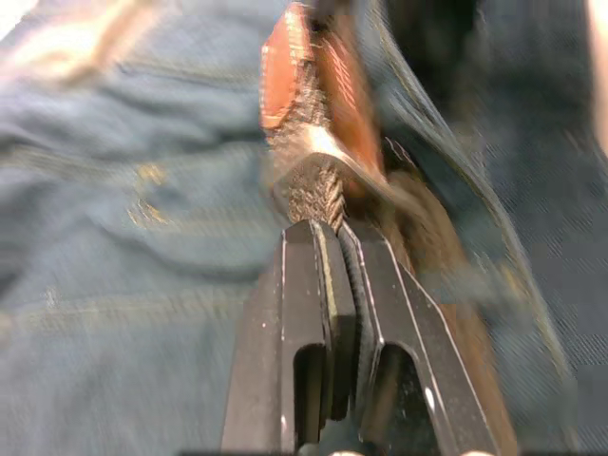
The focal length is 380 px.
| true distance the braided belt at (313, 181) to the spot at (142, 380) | 11.7 cm |
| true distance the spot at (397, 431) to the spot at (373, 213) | 5.5 cm |
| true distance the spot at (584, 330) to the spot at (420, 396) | 8.8 cm |
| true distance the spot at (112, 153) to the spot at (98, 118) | 3.4 cm |
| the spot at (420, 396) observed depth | 5.5 cm |
